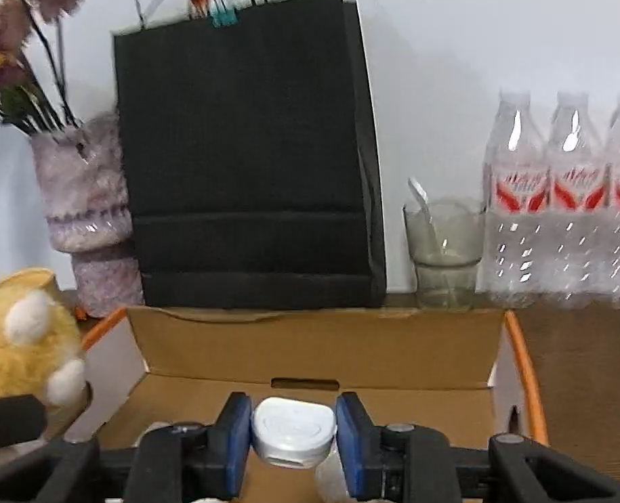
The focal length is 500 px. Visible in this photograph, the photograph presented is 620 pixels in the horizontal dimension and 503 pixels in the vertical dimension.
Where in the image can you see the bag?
[248,156]

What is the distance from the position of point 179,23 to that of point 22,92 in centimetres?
19.9

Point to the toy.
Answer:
(2, 353)

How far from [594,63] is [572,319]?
0.270 m

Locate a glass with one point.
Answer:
(445,250)

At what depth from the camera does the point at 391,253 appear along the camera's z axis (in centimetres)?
57.1

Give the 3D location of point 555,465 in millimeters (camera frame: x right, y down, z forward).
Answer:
(44, 37, 76)

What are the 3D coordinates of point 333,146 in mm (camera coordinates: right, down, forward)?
(20, -92, 434)

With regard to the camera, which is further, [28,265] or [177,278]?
[28,265]

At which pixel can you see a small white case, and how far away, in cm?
[294,430], 11.7 cm

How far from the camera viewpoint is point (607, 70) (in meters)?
0.440

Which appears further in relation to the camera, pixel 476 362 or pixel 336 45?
pixel 336 45

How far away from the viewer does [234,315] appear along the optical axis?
40.8 cm

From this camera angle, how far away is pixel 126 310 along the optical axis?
1.417ft

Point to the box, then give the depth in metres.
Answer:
[318, 345], 0.399 metres

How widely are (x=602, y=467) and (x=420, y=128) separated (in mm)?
378

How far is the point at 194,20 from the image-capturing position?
44.5 centimetres

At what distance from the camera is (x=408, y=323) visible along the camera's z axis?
37.4 cm

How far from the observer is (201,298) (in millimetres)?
528

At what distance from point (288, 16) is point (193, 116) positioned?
135 millimetres

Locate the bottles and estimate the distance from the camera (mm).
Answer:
(574, 197), 446 mm

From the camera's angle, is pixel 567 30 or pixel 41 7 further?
pixel 567 30

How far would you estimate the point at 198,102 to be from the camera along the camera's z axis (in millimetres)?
464
